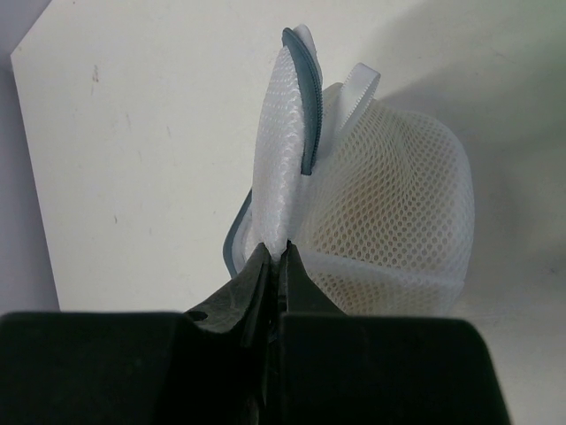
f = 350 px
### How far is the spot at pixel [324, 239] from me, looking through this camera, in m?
I'd estimate 0.162 m.

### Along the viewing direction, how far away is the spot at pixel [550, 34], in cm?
The camera is 23.0 cm from the spot at pixel [550, 34].

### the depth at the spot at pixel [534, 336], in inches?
9.5 in.

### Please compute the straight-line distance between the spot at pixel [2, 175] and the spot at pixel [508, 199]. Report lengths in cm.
Straight line: 78.1 cm.

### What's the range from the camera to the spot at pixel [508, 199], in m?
Roughly 0.247 m.

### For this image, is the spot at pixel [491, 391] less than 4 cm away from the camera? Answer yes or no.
Yes

